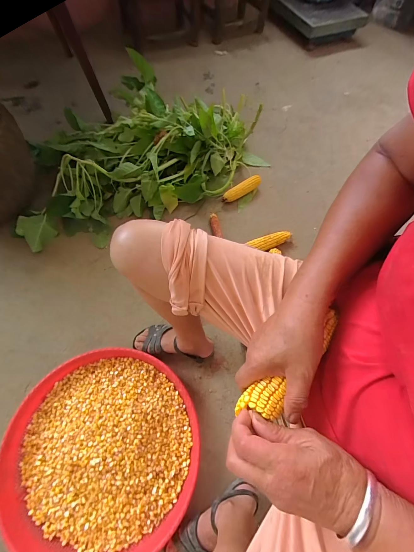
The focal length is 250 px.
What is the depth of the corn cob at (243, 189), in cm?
99.8
